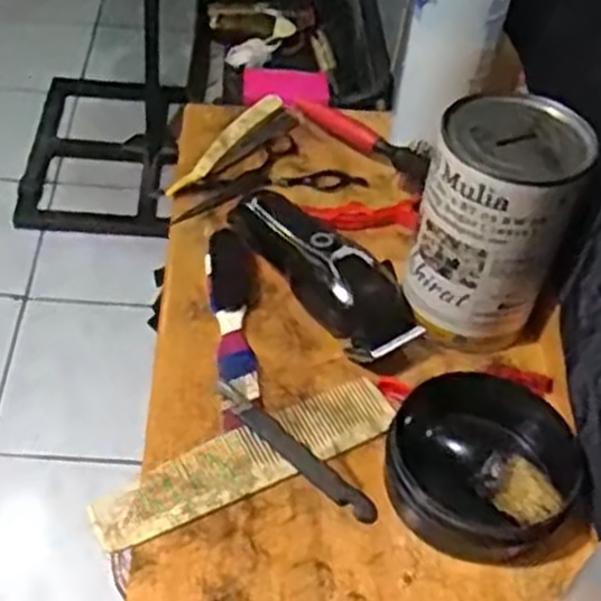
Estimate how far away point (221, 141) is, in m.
0.668
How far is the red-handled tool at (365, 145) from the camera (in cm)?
68.9
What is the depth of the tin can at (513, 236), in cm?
51.0
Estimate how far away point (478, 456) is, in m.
0.443
